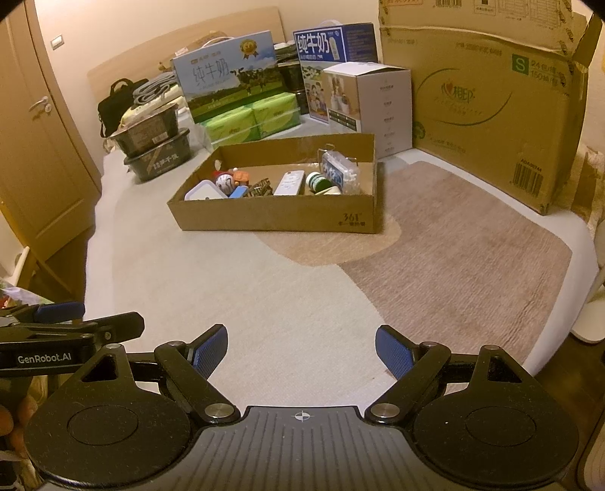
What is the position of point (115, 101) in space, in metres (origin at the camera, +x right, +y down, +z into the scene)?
(-1.074, -0.923, 1.173)

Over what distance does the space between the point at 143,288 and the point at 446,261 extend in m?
0.448

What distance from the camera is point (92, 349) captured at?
121mm

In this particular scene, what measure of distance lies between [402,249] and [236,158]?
16.34 inches

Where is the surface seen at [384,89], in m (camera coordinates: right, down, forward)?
(0.154, -0.320, 0.439)

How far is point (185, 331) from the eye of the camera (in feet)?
1.090

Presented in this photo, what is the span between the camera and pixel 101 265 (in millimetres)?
472

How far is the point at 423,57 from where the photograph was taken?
0.389 meters

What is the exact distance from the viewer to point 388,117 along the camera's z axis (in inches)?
19.04

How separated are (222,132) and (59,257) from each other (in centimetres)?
185.1

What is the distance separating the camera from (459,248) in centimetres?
34.4

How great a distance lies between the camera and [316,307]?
12.87 inches

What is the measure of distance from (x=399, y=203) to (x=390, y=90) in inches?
8.99

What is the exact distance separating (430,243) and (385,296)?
110mm

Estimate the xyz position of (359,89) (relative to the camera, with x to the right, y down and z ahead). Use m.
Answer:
(0.102, -0.303, 0.424)

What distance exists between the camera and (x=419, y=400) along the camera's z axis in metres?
0.061

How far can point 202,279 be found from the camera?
1.281ft

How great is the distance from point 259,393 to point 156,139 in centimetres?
69.7

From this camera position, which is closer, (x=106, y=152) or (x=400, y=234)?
(x=400, y=234)

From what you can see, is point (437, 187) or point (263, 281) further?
point (437, 187)

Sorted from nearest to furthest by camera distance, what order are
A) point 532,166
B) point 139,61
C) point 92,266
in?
point 532,166 → point 92,266 → point 139,61

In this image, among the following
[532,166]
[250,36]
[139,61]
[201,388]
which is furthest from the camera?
[139,61]
